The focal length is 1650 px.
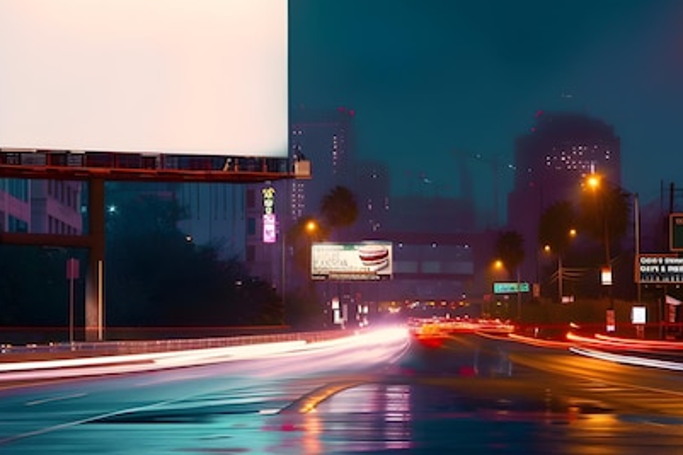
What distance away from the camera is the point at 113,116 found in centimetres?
6588

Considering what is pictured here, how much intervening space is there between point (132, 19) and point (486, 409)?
1552 inches

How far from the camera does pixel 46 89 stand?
64207 mm

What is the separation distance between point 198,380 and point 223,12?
25.9m

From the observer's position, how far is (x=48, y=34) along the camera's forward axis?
63.8 m

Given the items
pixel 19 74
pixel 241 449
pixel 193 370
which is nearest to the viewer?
pixel 241 449

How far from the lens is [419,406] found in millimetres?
30642

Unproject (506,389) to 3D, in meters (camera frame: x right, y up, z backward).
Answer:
(3.80, -3.72, -38.01)

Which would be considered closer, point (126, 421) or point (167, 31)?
point (126, 421)

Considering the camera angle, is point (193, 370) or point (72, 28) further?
point (72, 28)

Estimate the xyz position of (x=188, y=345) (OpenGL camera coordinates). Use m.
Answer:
(-6.34, -4.86, -68.17)

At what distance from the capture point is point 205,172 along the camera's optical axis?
221 ft

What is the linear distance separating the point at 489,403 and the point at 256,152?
36328mm

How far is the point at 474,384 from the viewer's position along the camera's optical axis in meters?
40.9

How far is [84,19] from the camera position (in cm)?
6485

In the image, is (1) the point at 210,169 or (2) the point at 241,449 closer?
(2) the point at 241,449

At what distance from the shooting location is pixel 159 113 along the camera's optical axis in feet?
217

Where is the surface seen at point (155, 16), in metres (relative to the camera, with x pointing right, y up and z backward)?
(-7.47, 8.49, -66.00)

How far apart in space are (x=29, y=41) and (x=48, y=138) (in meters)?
3.91

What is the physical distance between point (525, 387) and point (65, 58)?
31371 mm

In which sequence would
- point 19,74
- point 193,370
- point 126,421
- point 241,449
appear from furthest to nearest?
1. point 19,74
2. point 193,370
3. point 126,421
4. point 241,449

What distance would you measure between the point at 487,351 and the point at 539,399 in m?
42.2

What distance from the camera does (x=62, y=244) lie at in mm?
66024
